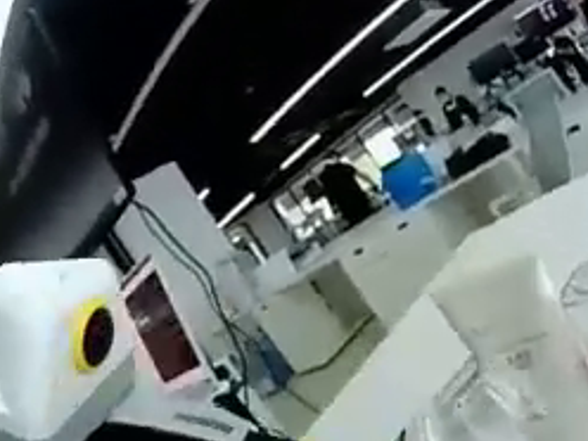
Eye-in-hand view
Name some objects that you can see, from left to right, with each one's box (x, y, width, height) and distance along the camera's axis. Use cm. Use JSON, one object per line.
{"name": "white office desk", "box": [263, 145, 259, 180], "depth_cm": 313.3}
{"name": "large black monitor", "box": [467, 43, 52, 42], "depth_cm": 491.3}

